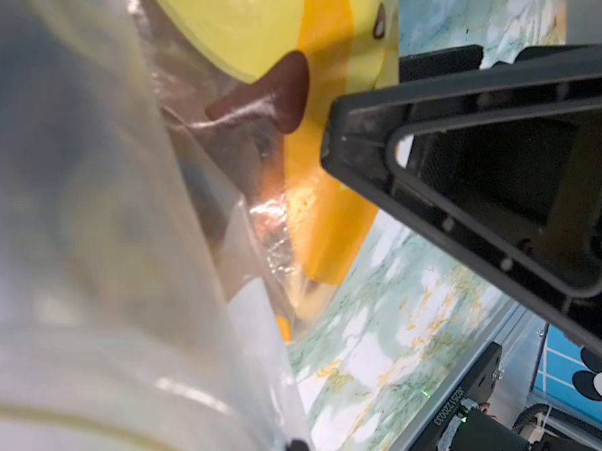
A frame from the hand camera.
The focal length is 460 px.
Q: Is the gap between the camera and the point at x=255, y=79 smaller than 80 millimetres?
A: nope
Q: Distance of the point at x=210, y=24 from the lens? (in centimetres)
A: 8.8 centimetres
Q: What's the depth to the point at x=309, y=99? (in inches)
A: 4.5 inches
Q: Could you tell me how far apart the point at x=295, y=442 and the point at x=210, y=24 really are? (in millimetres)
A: 79 millimetres
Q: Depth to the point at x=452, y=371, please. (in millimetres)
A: 439 millimetres
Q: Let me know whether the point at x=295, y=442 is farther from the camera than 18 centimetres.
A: nope
